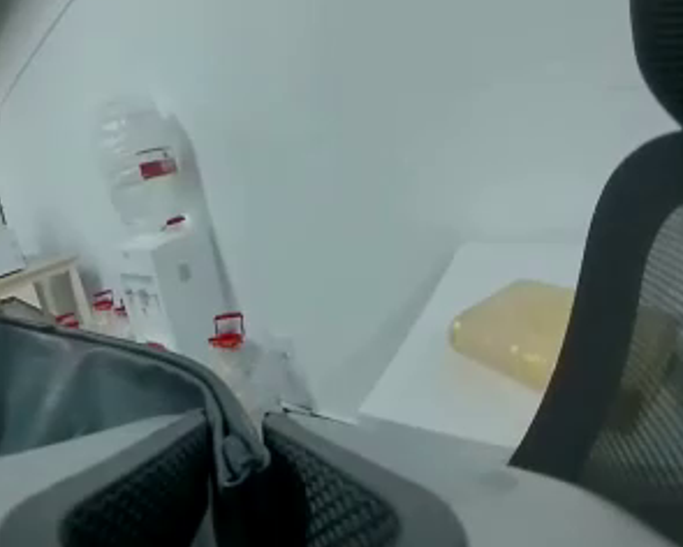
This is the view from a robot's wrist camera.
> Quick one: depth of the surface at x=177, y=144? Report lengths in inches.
about 47.4 inches
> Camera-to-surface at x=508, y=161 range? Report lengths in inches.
about 33.2 inches
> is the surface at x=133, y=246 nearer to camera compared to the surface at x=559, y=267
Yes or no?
no
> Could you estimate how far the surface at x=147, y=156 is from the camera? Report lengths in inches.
about 43.0 inches
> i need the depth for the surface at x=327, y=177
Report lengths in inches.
about 41.6 inches
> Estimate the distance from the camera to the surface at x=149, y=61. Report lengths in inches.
about 46.0 inches
